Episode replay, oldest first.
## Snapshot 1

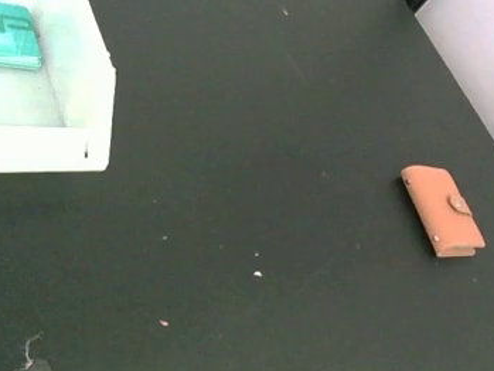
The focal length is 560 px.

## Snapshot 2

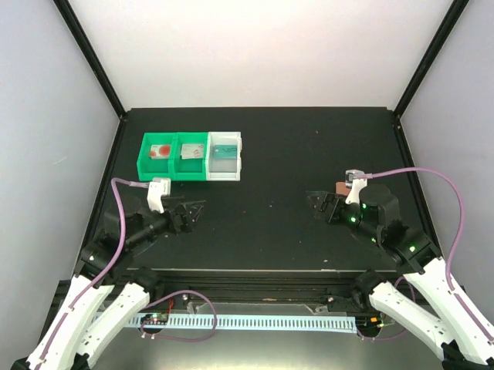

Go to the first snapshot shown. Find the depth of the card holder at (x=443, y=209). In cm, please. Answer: 58 cm
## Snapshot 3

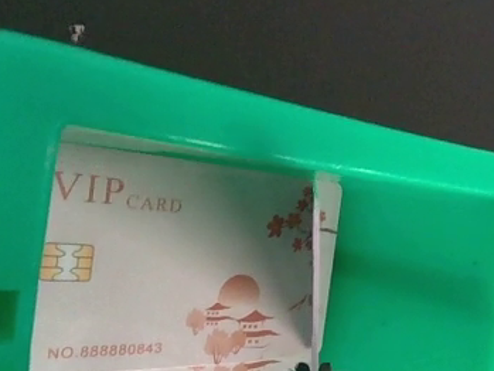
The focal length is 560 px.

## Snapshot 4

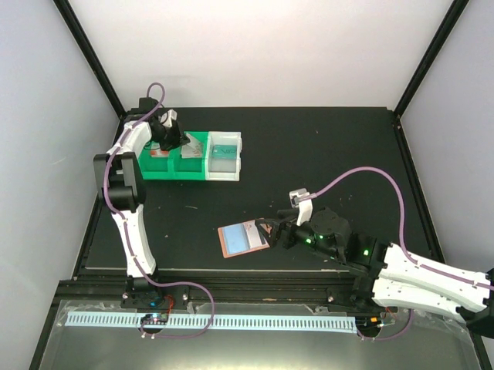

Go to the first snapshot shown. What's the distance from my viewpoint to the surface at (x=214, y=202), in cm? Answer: 47 cm
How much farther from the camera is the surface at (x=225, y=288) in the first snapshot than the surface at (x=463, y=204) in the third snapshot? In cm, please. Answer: 29 cm
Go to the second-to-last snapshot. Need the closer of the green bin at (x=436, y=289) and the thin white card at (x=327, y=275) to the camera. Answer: the green bin
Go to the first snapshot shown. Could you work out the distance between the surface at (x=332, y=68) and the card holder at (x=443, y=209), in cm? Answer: 22 cm
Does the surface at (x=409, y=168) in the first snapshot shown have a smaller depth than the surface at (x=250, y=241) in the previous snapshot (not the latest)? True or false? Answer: false
